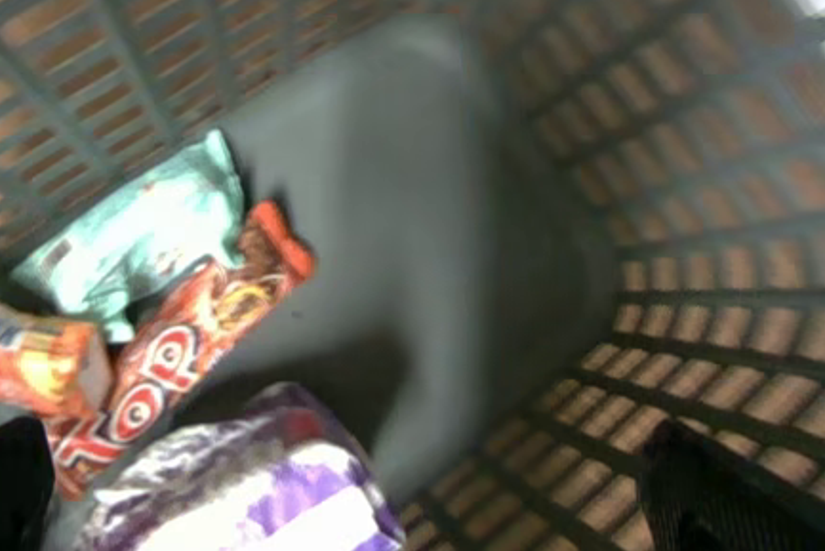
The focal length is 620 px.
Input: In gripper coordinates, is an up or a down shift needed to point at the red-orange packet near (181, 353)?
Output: Down.
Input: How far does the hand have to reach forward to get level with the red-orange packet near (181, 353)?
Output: Around 7.9in.
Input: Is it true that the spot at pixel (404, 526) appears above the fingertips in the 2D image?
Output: No.
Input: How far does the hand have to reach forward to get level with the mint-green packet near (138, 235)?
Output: Around 8.1in.
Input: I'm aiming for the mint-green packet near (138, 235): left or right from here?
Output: Left.
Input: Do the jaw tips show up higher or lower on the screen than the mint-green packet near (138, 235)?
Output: Lower.
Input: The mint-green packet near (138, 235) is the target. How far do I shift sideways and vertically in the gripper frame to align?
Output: Left: 4.0in, down: 2.5in.
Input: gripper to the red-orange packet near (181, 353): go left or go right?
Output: Left.
